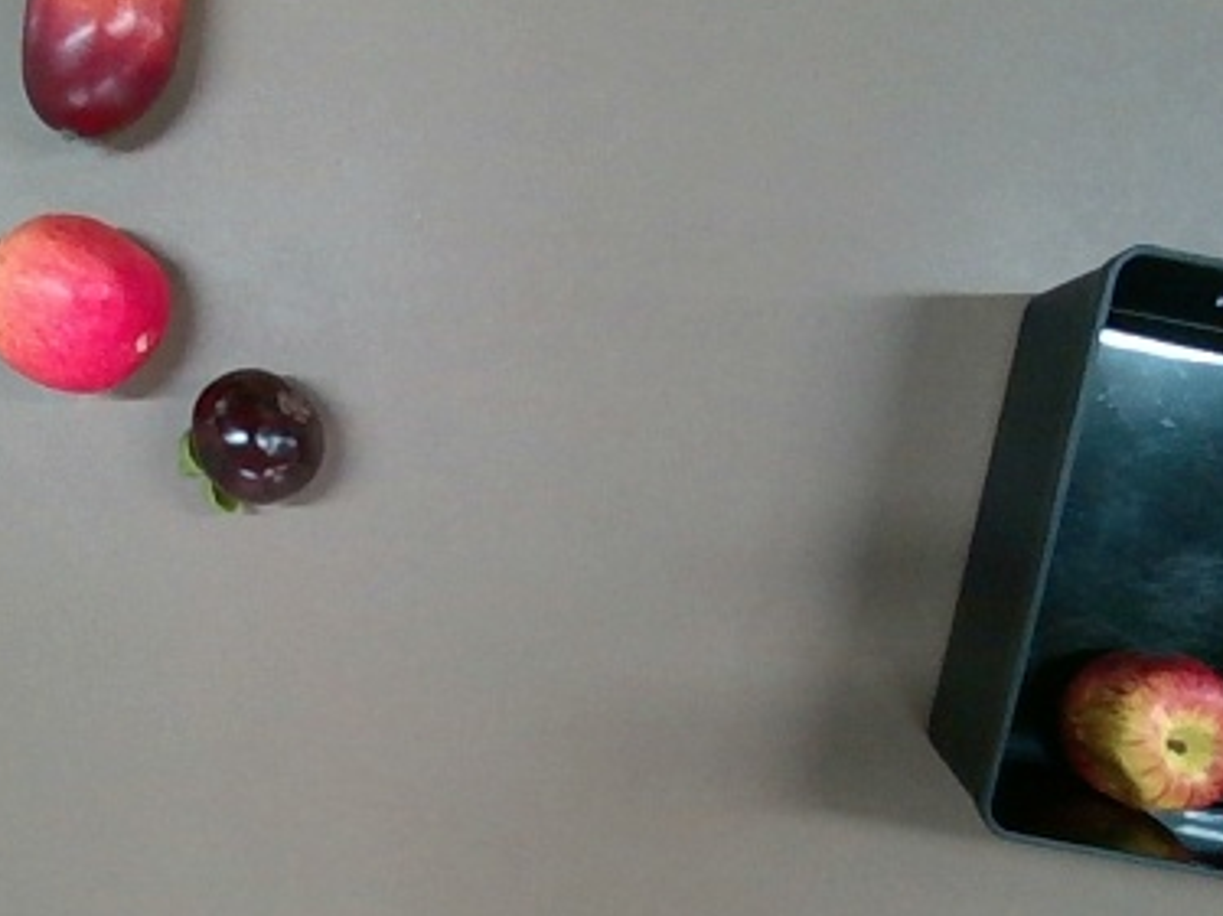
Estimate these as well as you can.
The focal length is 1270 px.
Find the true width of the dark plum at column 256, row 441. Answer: About 62mm, judging by the image.
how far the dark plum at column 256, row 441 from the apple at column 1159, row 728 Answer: Around 408mm.
